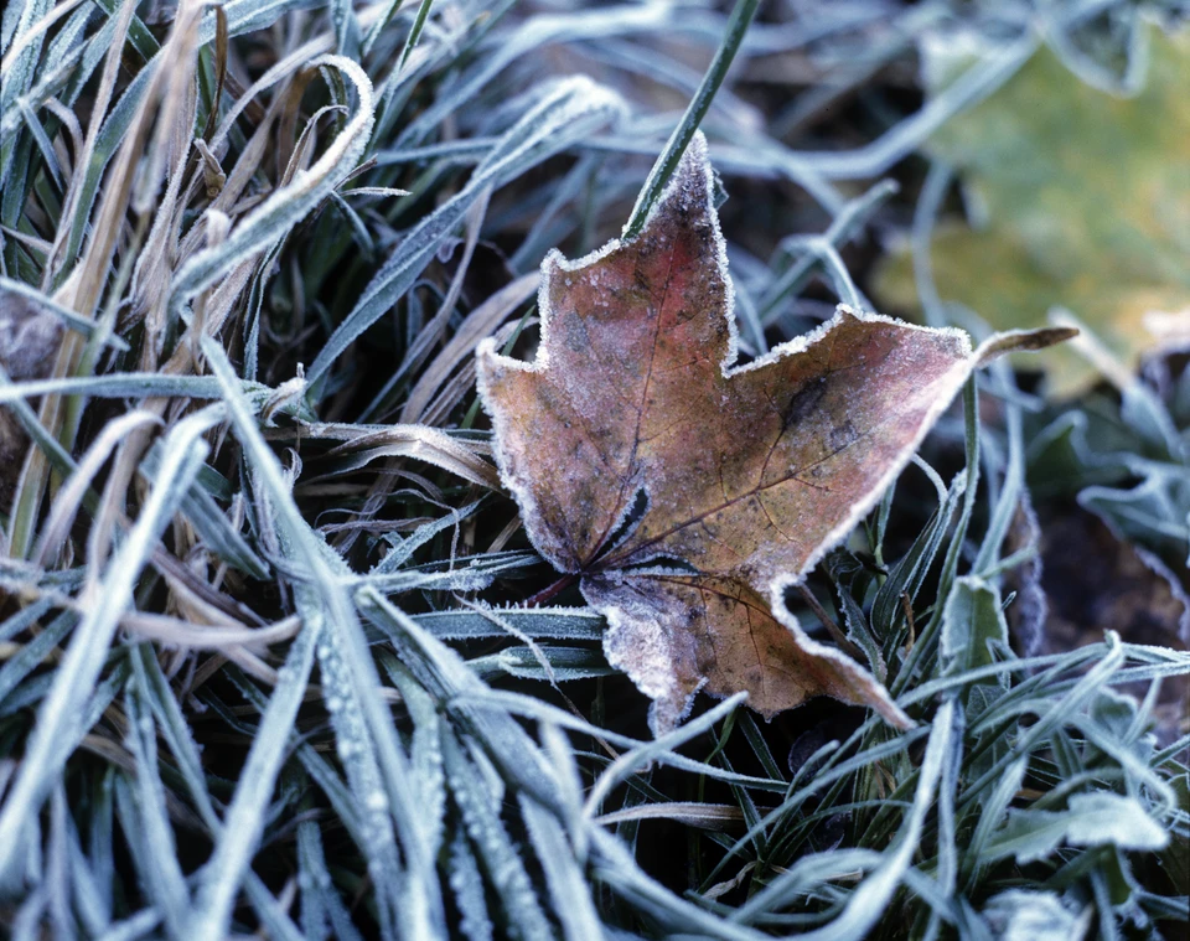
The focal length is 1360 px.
The width across the dead leaf fragment at x=705, y=455 works out to 3 inches.
